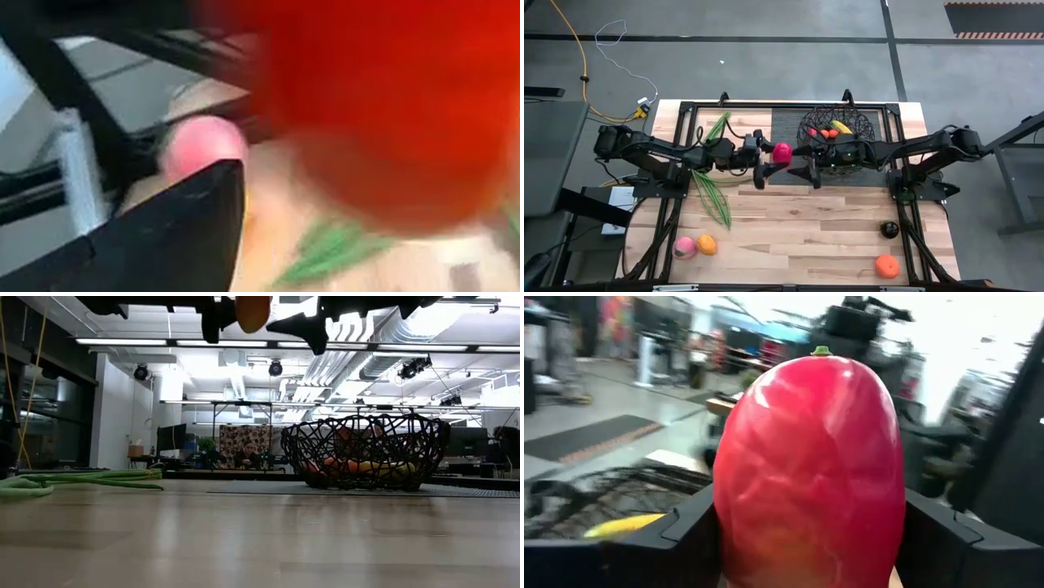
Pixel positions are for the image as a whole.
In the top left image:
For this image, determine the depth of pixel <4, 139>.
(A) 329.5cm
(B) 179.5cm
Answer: A
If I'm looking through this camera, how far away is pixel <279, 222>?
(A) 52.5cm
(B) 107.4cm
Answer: A
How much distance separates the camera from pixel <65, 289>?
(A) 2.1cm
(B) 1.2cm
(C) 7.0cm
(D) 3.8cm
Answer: C
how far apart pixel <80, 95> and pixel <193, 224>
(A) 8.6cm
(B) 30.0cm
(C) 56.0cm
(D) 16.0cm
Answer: C
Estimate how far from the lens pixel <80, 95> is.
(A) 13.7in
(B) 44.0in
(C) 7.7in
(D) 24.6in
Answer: D
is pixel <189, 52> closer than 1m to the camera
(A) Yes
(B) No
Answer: A
